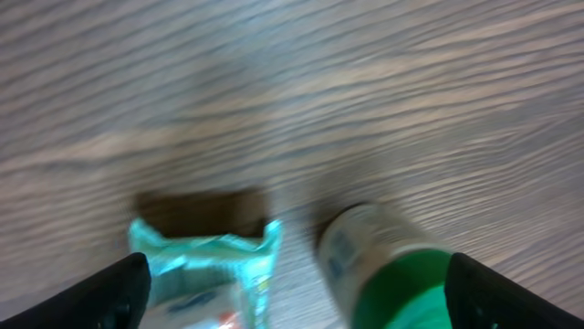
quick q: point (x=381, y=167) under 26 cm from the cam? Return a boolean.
true
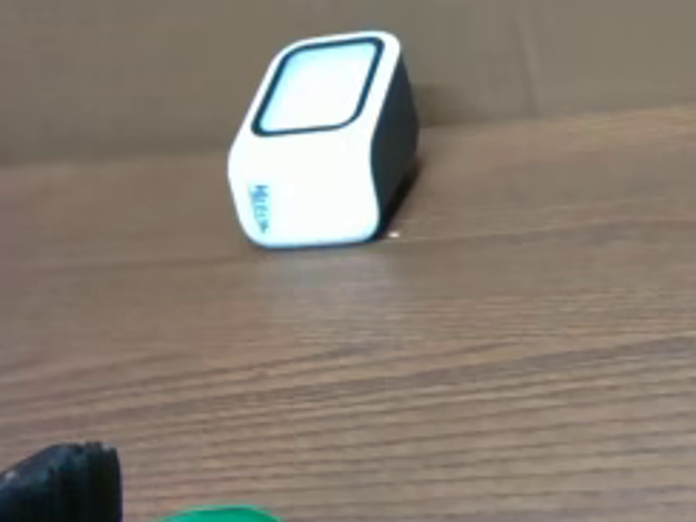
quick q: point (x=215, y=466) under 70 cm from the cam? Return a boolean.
true
